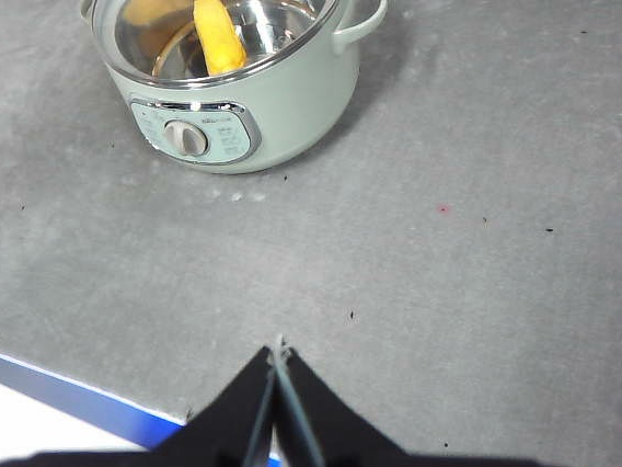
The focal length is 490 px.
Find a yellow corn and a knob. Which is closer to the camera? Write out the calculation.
Yellow corn: at (225, 54), depth ≈ 48.1 cm
Knob: at (186, 137), depth ≈ 43.7 cm
Comparison: 43.7 < 48.1
Answer: knob
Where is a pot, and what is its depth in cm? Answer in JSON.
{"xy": [240, 121], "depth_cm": 42.3}
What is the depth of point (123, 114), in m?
0.593
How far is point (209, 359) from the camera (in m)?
0.437
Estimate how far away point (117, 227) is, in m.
0.521
